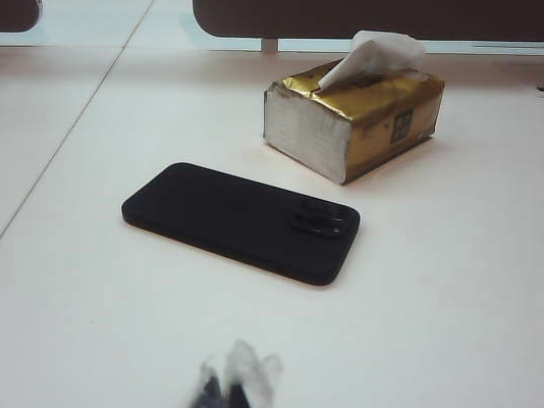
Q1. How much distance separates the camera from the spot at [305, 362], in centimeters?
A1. 24.1 cm

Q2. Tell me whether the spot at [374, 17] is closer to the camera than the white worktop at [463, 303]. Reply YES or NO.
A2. NO

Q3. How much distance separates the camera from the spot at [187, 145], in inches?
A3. 16.8 in

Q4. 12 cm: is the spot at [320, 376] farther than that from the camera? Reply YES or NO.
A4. YES

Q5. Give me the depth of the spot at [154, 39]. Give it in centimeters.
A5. 67.8 cm

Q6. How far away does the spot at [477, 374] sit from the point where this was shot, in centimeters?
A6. 23.9 cm

